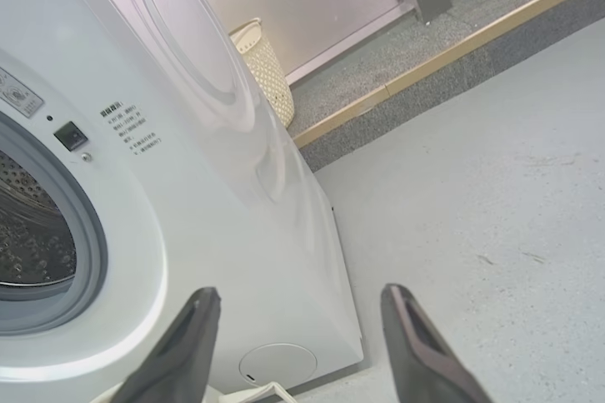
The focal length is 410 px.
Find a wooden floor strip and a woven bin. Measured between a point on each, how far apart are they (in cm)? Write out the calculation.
Wooden floor strip: pixel (477, 34), depth ≈ 88.8 cm
Woven bin: pixel (267, 67), depth ≈ 97.0 cm
Gap across the image ≈ 46.9 cm
Depth gap = 97.0 − 88.8 = 8.2 cm
Straight-line distance = √(gap across the image² + depth gap²) = √(46.9² + 8.2²) = 47.6 cm
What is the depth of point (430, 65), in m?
0.923
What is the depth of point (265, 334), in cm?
53.6
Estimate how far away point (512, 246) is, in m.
0.617
